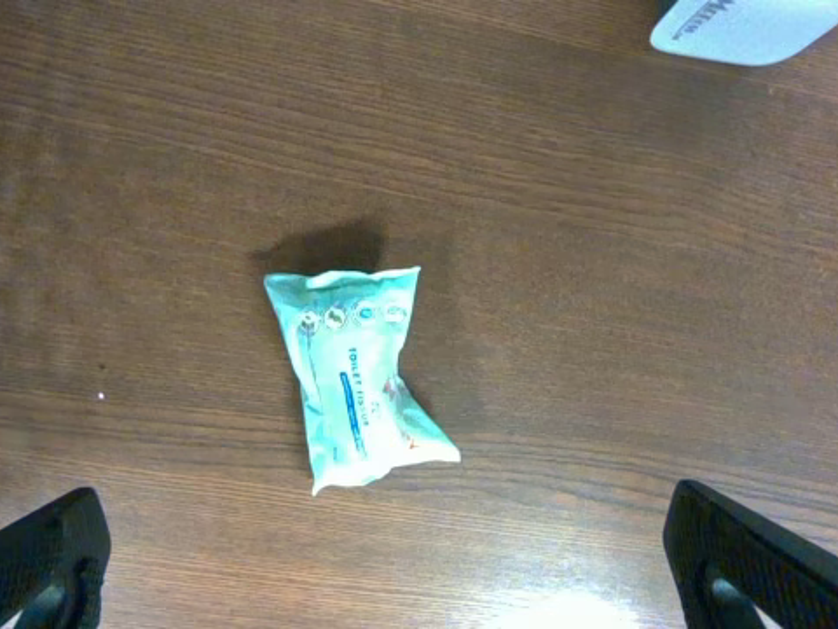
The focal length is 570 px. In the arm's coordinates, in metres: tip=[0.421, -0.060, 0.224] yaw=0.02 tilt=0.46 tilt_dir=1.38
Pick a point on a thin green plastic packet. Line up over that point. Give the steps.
Thin green plastic packet: pixel (344, 308)
Going straight down, the gripper lands at: (349, 379)
Gap right in the picture: about -0.002 m
Gap up in the picture: about 0.036 m
Picture right, in the arm's axes = (cos(yaw), sin(yaw)) = (cos(0.02), sin(0.02)) = (1.000, 0.020)
Picture up, in the arm's axes = (-sin(yaw), cos(yaw)) = (-0.020, 1.000)
Move = gap right * picture right + gap up * picture up = -0.002 * (1.000, 0.020) + 0.036 * (-0.020, 1.000) = (-0.003, 0.036) m
Target = tip + move = (0.421, -0.060) + (-0.003, 0.036) = (0.418, -0.024) m
Length of the move = sqrt((-0.003)^2 + 0.036^2) = 0.036 m
Already lined up (within 0.02 m)? 0.036 >= 0.02, so no
